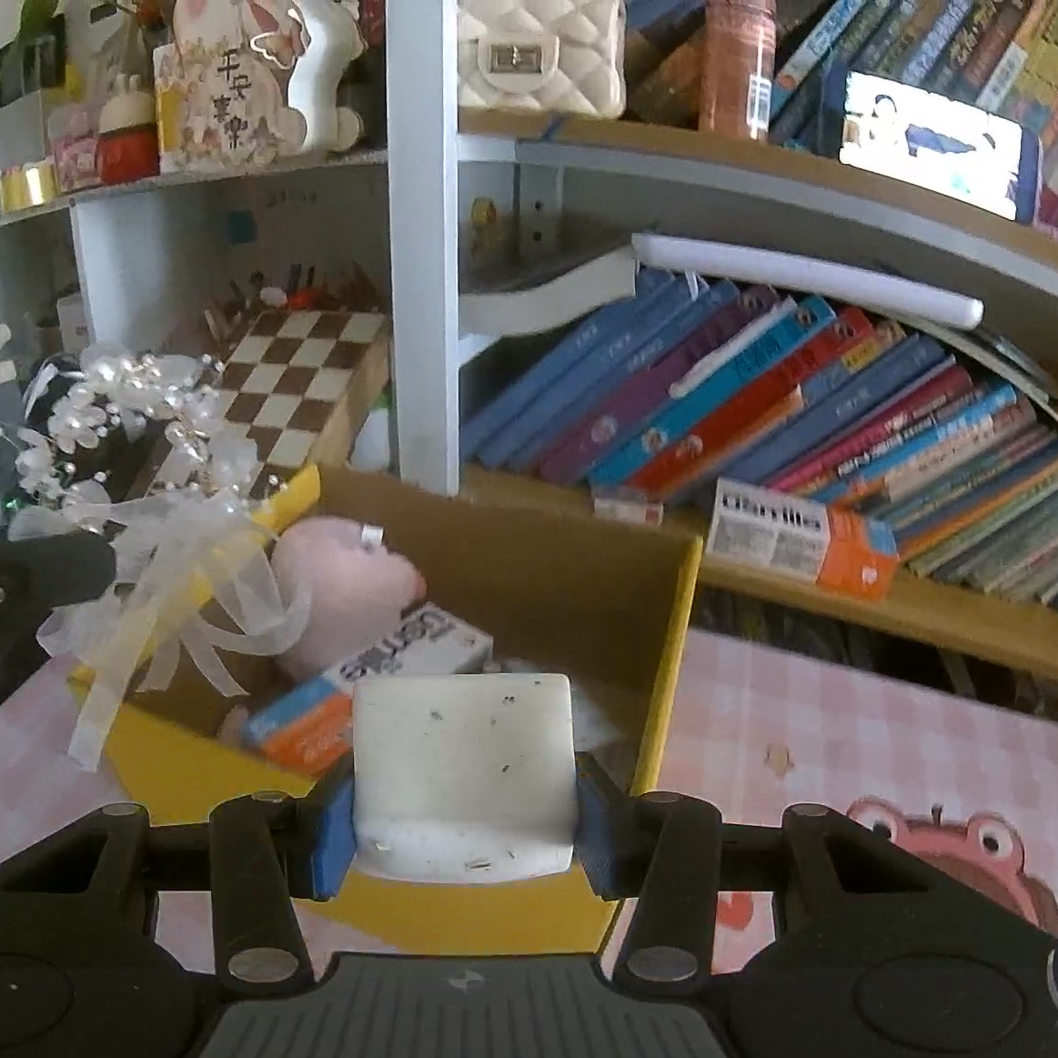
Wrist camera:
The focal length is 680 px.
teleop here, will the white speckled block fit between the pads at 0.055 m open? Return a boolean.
True
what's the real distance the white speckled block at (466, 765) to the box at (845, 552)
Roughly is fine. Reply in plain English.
approx 0.41 m
